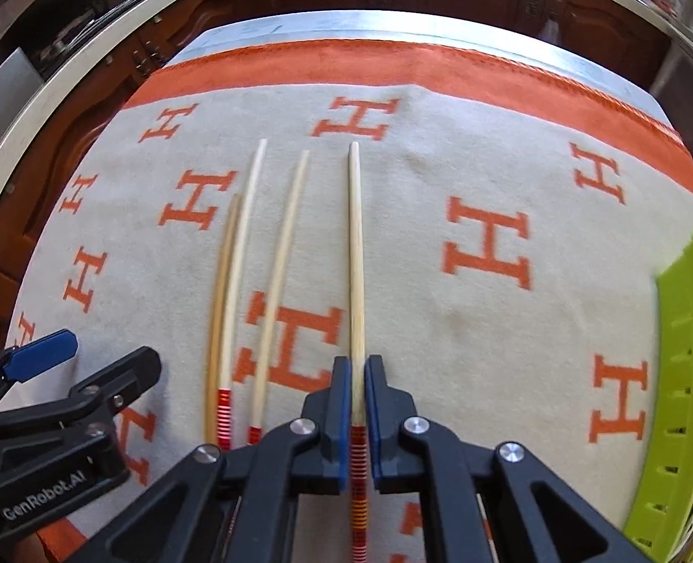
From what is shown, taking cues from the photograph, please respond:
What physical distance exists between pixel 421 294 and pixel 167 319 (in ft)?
0.44

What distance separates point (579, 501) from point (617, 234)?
0.557ft

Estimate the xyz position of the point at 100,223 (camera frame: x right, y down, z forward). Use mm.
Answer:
(-194, -46, 185)

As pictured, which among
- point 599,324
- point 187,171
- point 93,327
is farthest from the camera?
point 187,171

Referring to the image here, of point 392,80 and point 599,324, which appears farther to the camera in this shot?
point 392,80

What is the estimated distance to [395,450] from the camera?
74 mm

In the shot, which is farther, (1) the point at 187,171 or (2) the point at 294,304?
(1) the point at 187,171

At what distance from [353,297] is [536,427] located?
0.10 metres

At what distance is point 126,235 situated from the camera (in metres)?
0.17

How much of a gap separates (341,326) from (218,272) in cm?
7.1

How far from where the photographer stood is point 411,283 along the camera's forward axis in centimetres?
14.0

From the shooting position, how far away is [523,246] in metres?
0.14

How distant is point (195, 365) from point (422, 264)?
12.1cm

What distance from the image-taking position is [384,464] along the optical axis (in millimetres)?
69

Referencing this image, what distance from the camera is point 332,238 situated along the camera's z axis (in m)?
0.15

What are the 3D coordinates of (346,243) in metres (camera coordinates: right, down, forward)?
(0.000, -0.018, 0.151)

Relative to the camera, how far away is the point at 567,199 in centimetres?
14.8

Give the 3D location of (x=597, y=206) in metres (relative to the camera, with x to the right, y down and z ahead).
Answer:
(0.157, -0.048, 0.144)

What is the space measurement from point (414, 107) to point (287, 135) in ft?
0.29

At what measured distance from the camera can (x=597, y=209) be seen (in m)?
0.14

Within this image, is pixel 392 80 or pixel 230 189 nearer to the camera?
pixel 230 189

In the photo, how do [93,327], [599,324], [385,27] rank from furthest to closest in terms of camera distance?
1. [385,27]
2. [93,327]
3. [599,324]

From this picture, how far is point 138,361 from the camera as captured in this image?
0.370 feet
